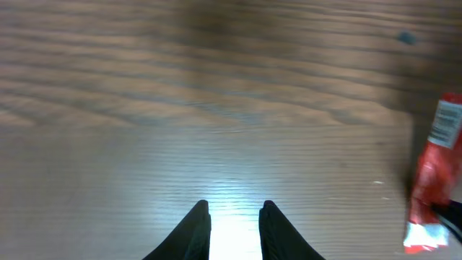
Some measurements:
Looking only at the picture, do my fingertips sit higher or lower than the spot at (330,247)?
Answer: In the picture, the fingertips appear higher than the spot at (330,247).
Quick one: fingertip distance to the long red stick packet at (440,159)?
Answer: About 19.5 centimetres from the long red stick packet at (440,159).
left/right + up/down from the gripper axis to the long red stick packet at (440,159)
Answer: To line the gripper up with the long red stick packet at (440,159) in its own frame, it should move 17.0 centimetres right and 3.3 centimetres down.
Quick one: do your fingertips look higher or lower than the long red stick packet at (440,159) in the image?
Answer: In the image, the fingertips appear lower than the long red stick packet at (440,159).
